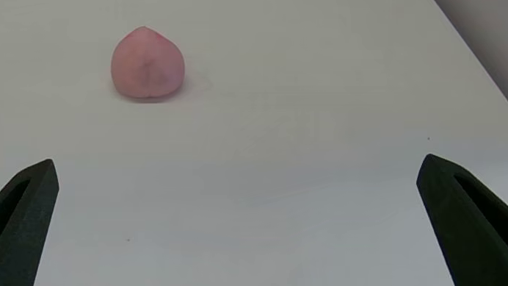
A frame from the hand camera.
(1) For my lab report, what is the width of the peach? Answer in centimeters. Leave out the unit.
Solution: 6.3
